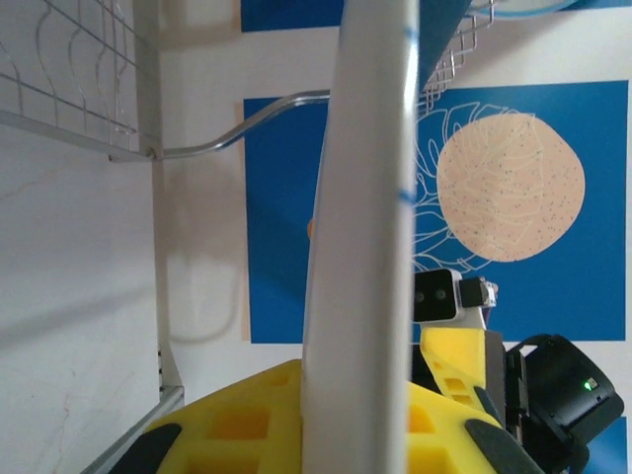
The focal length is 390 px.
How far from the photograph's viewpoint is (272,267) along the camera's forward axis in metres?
0.660

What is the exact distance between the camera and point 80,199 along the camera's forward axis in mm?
432

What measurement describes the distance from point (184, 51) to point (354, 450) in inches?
28.85

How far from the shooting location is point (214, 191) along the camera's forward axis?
662 millimetres

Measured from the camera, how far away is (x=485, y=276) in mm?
634

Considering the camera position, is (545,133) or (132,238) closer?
(132,238)

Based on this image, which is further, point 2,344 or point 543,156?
point 543,156

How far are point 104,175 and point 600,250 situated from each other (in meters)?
0.739

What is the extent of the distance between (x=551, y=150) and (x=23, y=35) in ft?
2.253

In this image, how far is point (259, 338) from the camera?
0.668 metres

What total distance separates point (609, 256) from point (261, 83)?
634mm

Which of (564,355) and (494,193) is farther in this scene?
(494,193)

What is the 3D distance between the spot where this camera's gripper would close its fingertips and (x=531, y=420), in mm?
293

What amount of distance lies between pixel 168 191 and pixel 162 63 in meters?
0.218

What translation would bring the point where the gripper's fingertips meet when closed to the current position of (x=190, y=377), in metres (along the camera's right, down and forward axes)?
(-0.225, 0.214, 0.588)

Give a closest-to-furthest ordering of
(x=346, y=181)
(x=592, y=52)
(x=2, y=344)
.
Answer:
(x=346, y=181)
(x=2, y=344)
(x=592, y=52)

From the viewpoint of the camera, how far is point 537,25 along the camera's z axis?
0.609 m

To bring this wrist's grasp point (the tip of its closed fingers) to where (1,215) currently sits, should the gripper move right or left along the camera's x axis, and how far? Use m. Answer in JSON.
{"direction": "left", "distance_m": 0.274}

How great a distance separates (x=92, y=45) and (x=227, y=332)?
0.462 metres

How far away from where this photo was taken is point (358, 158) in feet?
0.198

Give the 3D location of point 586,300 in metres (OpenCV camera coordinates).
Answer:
(0.437, 0.104, 0.623)

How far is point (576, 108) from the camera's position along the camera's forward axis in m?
0.610

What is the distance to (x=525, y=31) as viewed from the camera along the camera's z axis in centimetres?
61.0

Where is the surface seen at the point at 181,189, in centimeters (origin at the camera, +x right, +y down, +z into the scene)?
(-23.3, -8.1, 66.7)

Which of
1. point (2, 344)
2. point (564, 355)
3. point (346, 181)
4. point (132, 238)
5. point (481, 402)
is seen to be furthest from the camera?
point (132, 238)

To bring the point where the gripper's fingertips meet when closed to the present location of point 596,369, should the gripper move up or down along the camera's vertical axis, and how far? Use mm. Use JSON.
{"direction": "down", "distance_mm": 68}

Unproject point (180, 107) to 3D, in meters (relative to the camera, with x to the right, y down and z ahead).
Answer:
(-0.233, -0.221, 0.661)
